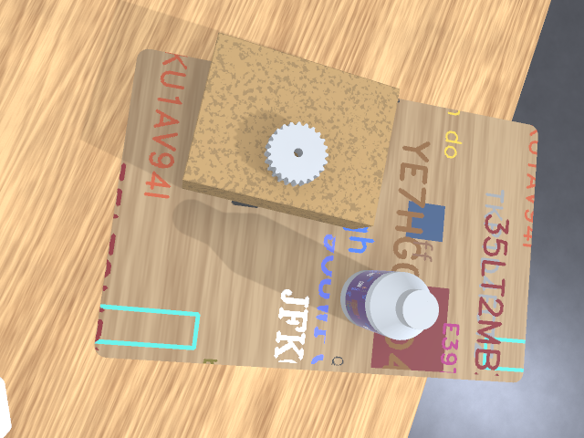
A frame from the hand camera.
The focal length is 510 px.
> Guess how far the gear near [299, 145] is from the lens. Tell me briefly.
The gear near [299, 145] appears at a camera distance of 41.7cm.
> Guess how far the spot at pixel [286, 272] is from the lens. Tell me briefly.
The spot at pixel [286, 272] appears at a camera distance of 48.1cm.
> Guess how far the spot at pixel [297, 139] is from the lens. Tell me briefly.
The spot at pixel [297, 139] appears at a camera distance of 41.7cm.
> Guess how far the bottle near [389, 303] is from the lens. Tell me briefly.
The bottle near [389, 303] appears at a camera distance of 40.1cm.
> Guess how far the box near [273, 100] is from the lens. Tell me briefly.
The box near [273, 100] appears at a camera distance of 43.3cm.
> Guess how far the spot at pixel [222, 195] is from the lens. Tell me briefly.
The spot at pixel [222, 195] appears at a camera distance of 45.7cm.
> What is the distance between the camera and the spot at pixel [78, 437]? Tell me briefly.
The spot at pixel [78, 437] is at a depth of 43.4cm.
